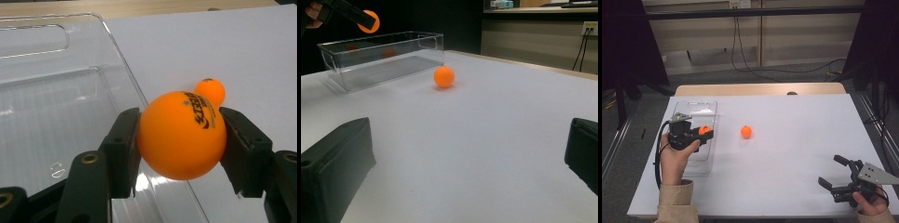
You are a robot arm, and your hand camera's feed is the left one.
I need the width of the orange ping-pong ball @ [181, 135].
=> 1.3 inches
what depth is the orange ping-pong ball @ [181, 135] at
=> 2.7 inches
